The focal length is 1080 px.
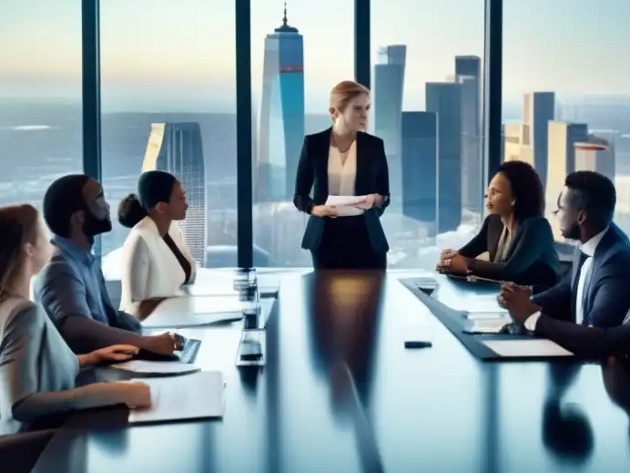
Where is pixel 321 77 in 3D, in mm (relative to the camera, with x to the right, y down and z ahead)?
(49, -1160, 7807)

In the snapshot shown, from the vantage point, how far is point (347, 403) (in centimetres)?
285

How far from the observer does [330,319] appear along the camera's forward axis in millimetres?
3993

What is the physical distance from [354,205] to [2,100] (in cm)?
370

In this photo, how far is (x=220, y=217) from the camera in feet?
26.2

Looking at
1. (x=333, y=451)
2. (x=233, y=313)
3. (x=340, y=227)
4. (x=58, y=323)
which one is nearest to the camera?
(x=333, y=451)

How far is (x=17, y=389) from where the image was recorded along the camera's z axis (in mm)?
2856

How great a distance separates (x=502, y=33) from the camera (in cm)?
774

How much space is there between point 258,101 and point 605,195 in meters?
4.25

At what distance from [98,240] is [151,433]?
567 cm

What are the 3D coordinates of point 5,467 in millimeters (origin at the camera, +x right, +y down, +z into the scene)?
(-831, 620, 2948)

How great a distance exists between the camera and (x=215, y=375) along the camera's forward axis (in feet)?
10.2

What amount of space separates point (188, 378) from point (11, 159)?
539 cm

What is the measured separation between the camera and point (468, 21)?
307 inches

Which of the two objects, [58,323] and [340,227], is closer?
[58,323]

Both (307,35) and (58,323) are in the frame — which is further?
(307,35)

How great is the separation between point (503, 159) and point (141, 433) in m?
5.70

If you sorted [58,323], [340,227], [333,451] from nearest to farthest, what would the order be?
1. [333,451]
2. [58,323]
3. [340,227]

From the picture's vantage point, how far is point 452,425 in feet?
8.72

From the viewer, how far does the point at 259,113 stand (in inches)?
309

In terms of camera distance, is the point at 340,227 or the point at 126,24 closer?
the point at 340,227

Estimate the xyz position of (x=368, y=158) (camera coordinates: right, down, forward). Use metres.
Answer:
(0.28, -0.41, 5.56)

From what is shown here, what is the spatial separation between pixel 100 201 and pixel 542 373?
1.58 metres
